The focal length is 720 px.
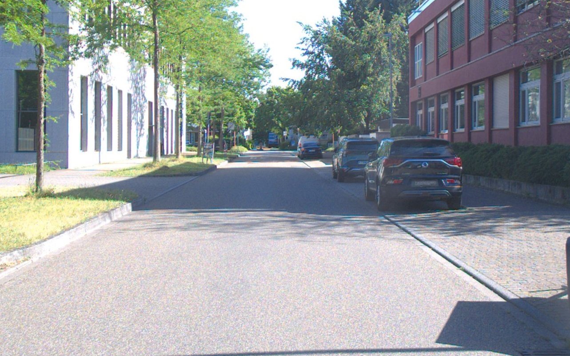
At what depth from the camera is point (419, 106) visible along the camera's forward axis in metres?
42.8

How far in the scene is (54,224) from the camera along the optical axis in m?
11.9

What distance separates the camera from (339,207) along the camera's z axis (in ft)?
55.0

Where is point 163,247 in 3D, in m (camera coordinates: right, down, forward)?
(-1.76, 0.96, 10.48)

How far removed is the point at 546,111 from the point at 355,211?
29.9 ft

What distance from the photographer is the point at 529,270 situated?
8.65 metres

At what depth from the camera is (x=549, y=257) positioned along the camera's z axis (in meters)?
9.48

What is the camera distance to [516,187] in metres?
19.9

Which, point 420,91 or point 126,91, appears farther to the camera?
point 126,91

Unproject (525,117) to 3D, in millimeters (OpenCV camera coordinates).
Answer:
(8365, -2005, 24827)

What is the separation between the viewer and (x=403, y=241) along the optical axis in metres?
11.3

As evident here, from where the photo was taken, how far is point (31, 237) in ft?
34.1

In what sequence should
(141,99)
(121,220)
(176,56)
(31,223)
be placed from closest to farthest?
(31,223), (121,220), (176,56), (141,99)

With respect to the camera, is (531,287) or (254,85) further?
(254,85)

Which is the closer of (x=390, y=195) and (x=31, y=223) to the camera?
(x=31, y=223)

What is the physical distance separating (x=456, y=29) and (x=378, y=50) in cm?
2079

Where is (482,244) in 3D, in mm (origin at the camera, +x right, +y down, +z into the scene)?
(2956, 951, 10787)

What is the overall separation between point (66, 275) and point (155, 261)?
1201 mm

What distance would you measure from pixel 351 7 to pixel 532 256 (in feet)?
186

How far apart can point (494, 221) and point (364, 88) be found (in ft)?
131

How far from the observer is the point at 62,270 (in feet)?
29.1

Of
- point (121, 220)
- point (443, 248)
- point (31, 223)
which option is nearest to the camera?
point (443, 248)

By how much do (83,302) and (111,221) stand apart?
7.33 metres
